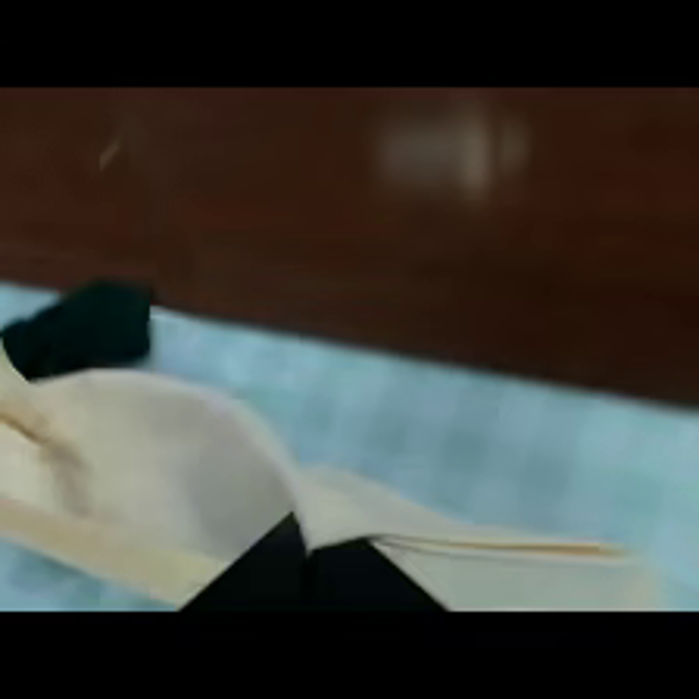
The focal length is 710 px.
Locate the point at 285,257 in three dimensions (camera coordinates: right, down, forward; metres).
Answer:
(-0.021, -0.150, 0.816)

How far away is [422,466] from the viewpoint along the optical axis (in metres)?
0.659

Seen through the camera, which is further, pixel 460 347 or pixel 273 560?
pixel 460 347

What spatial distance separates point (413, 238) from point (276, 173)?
189mm

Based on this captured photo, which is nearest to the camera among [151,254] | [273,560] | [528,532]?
[273,560]

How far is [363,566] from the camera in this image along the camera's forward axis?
0.498ft

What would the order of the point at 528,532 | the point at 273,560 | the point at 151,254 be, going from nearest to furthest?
the point at 273,560 < the point at 528,532 < the point at 151,254

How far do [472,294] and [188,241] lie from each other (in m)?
0.351

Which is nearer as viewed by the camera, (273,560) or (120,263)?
(273,560)

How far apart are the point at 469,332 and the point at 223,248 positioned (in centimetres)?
31.6

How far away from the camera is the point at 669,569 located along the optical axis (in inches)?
22.07

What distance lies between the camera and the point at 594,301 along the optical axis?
0.679 m

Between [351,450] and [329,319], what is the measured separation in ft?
0.509

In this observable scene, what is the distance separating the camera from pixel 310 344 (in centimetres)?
75.6

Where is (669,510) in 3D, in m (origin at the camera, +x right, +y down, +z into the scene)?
(0.297, 0.099, 0.583)

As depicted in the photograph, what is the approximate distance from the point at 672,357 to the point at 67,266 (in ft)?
2.246

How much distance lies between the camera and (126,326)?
812 mm

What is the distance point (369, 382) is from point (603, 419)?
0.714 feet

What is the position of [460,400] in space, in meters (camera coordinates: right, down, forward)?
(0.148, 0.012, 0.677)

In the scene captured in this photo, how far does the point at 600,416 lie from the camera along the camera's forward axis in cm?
63.1

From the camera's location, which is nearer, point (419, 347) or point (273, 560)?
point (273, 560)

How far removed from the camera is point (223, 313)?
809mm

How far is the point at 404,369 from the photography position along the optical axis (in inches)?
27.94
